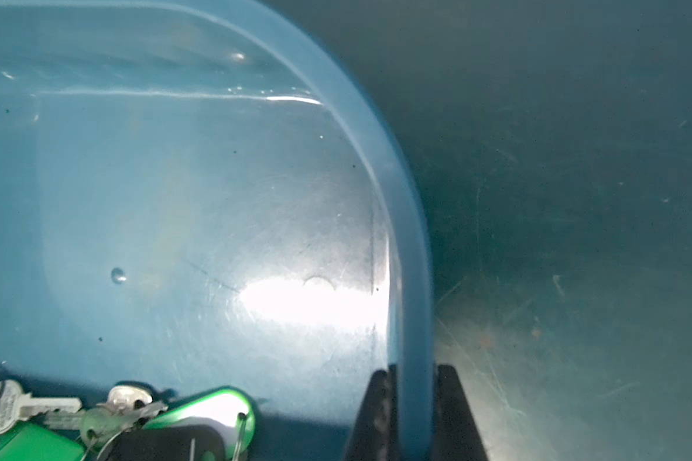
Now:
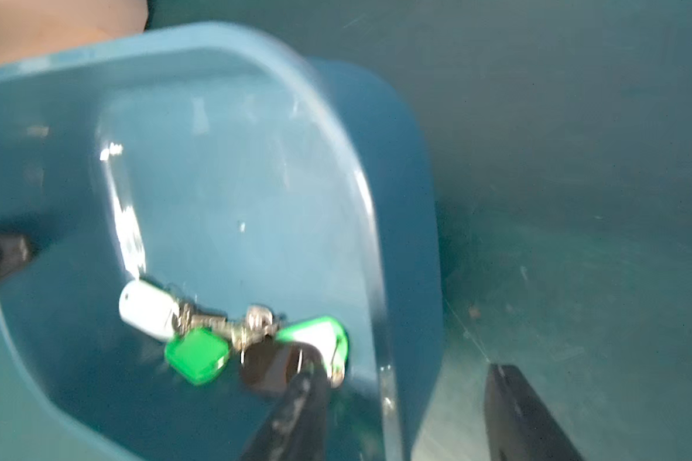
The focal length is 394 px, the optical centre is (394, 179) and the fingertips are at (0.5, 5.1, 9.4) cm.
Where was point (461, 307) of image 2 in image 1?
[465, 334]
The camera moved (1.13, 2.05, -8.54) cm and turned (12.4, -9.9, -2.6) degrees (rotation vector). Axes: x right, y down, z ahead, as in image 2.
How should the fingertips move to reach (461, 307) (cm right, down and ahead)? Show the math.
Match in image 1: (465, 334)
Lens distortion: small
Corrected for the turn = (465, 334) rotated by (-12.4, 9.9, 2.6) degrees = (542, 461)
Disparity in y = 461 - 307 = 154 px
Pixels from centre = 461 - 179 = 282 px
Depth = (focal length * move down - pixels from centre * move ahead) / disparity = (394 * 2.05 - 282 * (-8.54)) / 154 = (807.7 - (-2408.28)) / 154 = 3215.98 / 154 = 20.9 cm
Right of the camera ~ 3.5 cm
Down from the camera ~ 6.4 cm
From the fingertips = (right, down, depth) - fingertips = (3.5, 6.4, 20.9) - (0.5, 5.1, 9.4) = (3.0, 1.3, 11.5) cm
Is that point where the fingertips would close? no
